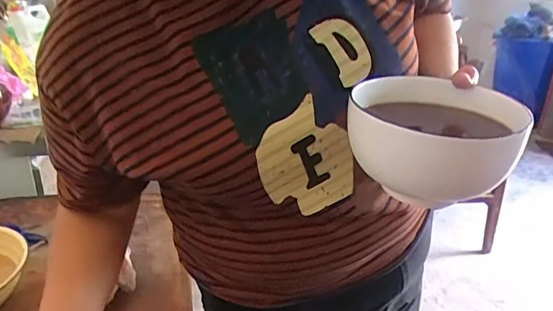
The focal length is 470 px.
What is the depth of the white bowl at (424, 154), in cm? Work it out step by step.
Opposite edges: (347, 134), (530, 134)
True size ≈ 17.1 cm
Size in pixels = 530 - 347 = 183 px
Distance from the camera = focal length × true size / size in pixels = 470 × 17.1 / 183 = 43.9 cm
